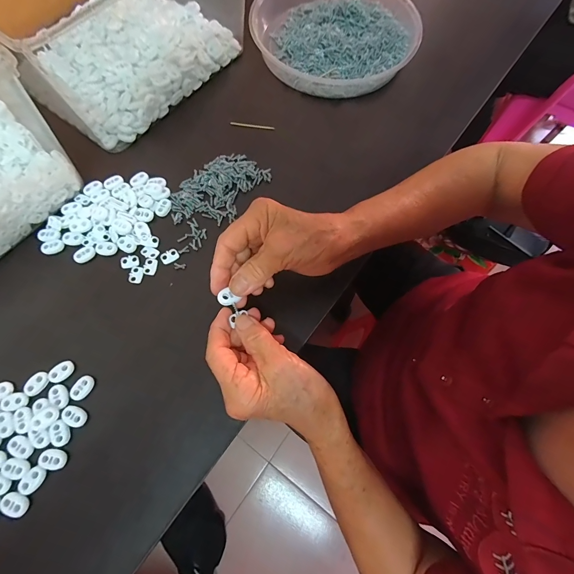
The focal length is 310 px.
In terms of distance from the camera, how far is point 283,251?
23.9 centimetres

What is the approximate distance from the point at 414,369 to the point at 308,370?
150 millimetres

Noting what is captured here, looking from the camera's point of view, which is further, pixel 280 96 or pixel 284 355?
pixel 280 96

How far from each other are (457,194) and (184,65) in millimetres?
361

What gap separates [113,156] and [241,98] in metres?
0.187

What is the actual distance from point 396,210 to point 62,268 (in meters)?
0.345

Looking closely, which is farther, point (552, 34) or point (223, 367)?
point (552, 34)

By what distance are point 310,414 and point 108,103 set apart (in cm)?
42.9

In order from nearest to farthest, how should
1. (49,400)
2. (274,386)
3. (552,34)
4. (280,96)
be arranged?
1. (274,386)
2. (49,400)
3. (280,96)
4. (552,34)

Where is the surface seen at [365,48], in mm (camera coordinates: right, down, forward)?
(111, -337, 436)

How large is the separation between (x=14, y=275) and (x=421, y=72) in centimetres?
80.7

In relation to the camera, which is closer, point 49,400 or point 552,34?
point 49,400

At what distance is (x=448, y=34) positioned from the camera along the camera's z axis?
59.3cm

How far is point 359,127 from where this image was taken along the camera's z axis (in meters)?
0.408

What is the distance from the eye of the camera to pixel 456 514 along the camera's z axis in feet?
0.762

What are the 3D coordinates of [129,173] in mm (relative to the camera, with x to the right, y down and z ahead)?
(-193, -138, 377)

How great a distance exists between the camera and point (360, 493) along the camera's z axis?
254 millimetres

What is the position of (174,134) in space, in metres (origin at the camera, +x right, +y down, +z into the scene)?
(-0.146, -0.198, 0.402)

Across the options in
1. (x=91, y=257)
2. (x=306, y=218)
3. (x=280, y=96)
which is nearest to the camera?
(x=306, y=218)

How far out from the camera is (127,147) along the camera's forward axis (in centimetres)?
39.1

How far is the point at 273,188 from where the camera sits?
374 millimetres

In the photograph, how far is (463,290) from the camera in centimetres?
36.2

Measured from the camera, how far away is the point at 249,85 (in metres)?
0.434
